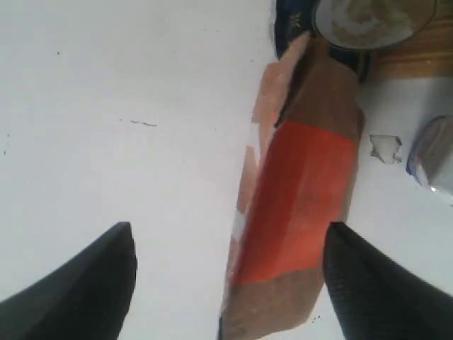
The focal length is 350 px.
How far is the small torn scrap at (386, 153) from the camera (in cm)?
25.0
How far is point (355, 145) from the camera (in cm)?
17.8
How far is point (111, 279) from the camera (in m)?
0.097
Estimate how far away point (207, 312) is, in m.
0.312
